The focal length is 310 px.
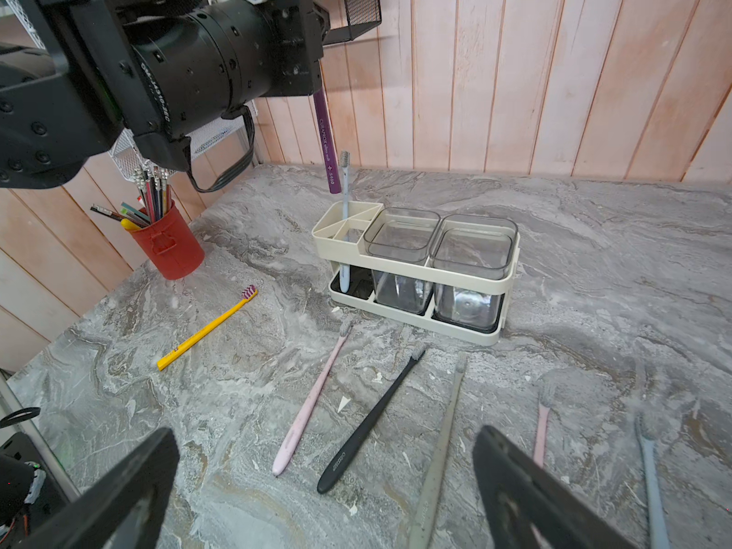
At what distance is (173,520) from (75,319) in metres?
0.53

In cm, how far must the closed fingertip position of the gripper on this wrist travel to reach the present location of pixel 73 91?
19.6

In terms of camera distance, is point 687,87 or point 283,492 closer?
point 283,492

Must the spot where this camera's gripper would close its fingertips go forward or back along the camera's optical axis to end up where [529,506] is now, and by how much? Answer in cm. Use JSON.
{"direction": "back", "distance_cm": 1.8}

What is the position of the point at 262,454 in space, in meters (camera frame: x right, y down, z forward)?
(-0.117, 0.187, 0.331)

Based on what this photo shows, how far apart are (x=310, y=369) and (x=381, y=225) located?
0.20 metres

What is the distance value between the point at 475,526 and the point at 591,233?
15.54 inches

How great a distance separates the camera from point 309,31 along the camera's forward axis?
21.9 centimetres

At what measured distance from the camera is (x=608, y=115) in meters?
0.53

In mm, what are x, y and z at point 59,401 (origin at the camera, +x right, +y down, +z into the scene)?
(-473, 184, 416)

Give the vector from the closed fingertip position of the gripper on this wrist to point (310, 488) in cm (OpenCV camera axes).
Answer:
(-4.6, 15.0, 20.9)

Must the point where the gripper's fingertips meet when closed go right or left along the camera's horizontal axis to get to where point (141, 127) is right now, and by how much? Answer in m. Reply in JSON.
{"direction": "left", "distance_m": 0.115}

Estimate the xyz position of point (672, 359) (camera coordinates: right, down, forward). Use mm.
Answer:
(299, 78, 347)

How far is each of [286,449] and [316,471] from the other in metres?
0.04

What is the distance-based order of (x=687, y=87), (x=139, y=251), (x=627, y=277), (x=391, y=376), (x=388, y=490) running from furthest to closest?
(x=139, y=251), (x=687, y=87), (x=627, y=277), (x=391, y=376), (x=388, y=490)

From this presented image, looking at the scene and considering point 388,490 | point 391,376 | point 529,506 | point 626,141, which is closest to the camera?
point 529,506

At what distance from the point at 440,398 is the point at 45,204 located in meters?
0.74

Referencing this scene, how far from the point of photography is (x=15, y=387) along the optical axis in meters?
0.45

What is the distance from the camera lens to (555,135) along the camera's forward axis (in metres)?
0.57

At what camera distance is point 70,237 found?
21.39 inches

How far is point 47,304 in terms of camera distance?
53.1 cm

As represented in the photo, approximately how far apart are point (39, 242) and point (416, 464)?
2.387ft

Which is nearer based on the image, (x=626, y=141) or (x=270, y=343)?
(x=270, y=343)

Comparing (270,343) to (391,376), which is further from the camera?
(270,343)

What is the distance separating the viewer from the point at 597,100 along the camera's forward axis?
522mm

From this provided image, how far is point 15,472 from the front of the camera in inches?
11.57

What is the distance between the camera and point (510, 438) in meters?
0.32
